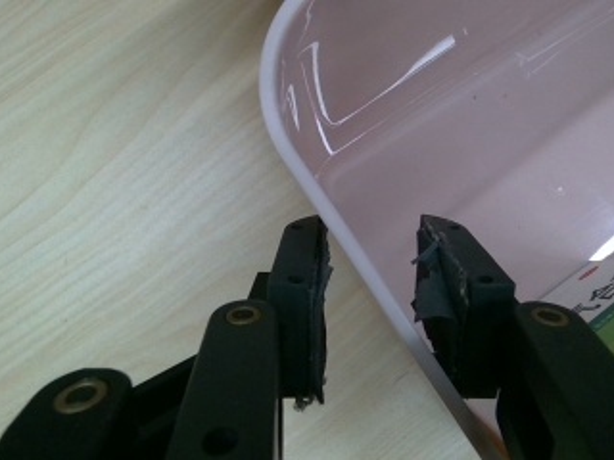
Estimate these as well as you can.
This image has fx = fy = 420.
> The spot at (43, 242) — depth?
It's roughly 20.6cm from the lens.
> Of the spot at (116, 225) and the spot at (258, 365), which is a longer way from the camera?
I'd go with the spot at (116, 225).
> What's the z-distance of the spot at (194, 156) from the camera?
Depth: 20.4cm.
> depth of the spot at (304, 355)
Close to 8.0cm.
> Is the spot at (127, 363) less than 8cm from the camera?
No
